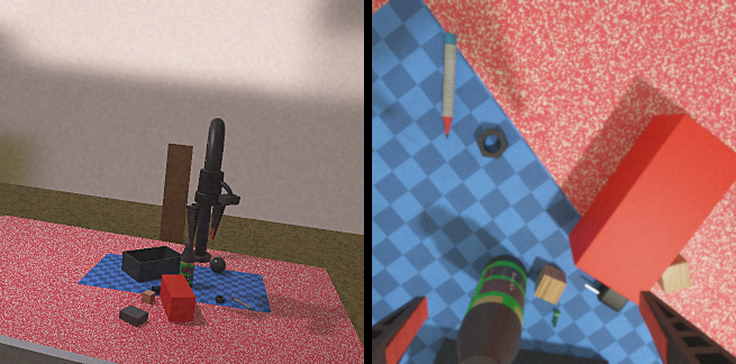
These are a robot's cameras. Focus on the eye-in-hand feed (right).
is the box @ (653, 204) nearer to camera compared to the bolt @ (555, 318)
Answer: Yep.
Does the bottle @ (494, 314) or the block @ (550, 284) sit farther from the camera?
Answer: The block.
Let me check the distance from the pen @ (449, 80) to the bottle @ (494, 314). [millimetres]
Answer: Roughly 201 mm.
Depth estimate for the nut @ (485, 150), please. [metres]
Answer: Roughly 0.297 m.
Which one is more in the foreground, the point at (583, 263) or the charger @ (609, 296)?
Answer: The point at (583, 263).
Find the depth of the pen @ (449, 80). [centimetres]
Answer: Roughly 28.6 cm.
